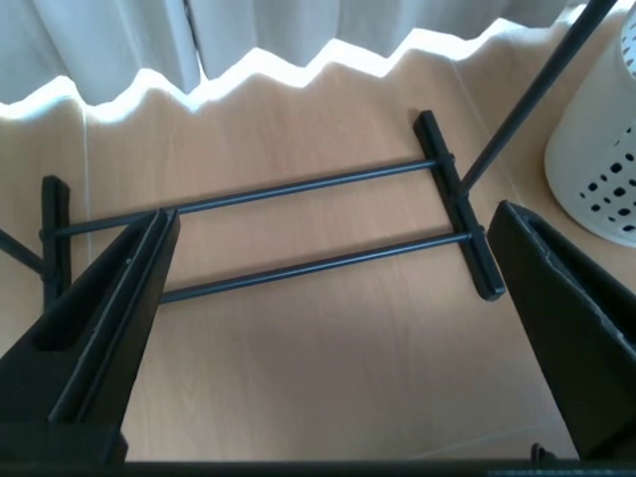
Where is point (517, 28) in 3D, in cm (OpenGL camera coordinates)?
(49.4, 52.2, -108.3)

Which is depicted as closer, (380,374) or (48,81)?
(380,374)

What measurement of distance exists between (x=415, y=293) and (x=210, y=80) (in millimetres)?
605

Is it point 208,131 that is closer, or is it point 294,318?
point 294,318

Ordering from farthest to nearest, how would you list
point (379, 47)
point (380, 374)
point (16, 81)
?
1. point (379, 47)
2. point (16, 81)
3. point (380, 374)

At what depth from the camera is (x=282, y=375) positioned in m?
0.720

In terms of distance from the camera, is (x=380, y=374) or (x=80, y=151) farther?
(x=80, y=151)

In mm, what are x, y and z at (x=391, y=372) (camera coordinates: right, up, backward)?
(123, -226, -731)

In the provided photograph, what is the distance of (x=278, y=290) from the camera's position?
777 mm

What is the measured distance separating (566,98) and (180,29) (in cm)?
83.7

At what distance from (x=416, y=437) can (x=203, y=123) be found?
0.726 m

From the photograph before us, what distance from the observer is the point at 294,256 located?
80.4 centimetres

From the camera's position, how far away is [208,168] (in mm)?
868

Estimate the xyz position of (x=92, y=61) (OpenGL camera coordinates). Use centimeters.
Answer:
(-43.1, 33.8, -80.5)

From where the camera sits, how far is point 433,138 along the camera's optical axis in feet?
2.926

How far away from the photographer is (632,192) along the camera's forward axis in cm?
70.9

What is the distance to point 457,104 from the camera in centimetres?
97.4

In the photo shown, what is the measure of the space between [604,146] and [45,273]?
3.097 ft

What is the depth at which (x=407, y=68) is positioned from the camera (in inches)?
39.78

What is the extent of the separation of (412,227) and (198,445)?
1.762ft

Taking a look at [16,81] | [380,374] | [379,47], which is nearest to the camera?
[380,374]

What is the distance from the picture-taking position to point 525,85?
100.7 cm

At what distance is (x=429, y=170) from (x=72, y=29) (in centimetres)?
71.4
